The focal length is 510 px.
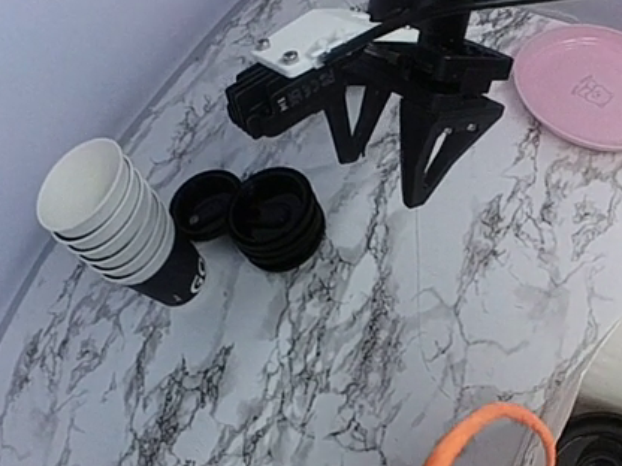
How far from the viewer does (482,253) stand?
458 mm

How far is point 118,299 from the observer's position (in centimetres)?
55.7

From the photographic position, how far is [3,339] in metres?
0.59

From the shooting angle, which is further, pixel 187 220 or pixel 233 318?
pixel 187 220

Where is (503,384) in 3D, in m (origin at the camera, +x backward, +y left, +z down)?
(-0.397, -0.164, 0.130)

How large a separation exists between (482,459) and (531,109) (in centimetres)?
36.3

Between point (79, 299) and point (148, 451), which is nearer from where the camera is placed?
point (148, 451)

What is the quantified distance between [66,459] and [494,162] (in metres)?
0.57

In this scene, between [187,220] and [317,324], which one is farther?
[187,220]

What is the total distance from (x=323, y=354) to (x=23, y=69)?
488mm

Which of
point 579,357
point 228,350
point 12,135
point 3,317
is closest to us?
point 579,357

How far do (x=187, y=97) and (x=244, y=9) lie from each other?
19.0cm

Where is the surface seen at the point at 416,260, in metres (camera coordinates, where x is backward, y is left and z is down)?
(-0.475, -0.101, 0.026)

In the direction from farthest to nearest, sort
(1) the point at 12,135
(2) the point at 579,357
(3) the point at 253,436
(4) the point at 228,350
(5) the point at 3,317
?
(5) the point at 3,317, (1) the point at 12,135, (4) the point at 228,350, (3) the point at 253,436, (2) the point at 579,357

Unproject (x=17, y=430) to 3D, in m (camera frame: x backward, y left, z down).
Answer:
(-0.519, 0.369, 0.229)

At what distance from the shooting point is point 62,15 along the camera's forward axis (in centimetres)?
54.8

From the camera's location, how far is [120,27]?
0.63 m

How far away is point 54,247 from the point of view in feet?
2.06

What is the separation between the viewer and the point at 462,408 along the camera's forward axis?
39.8cm

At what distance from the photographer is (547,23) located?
1.905 ft

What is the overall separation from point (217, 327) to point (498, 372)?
27.6 cm

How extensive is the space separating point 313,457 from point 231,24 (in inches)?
24.81

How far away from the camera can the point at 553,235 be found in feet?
1.46
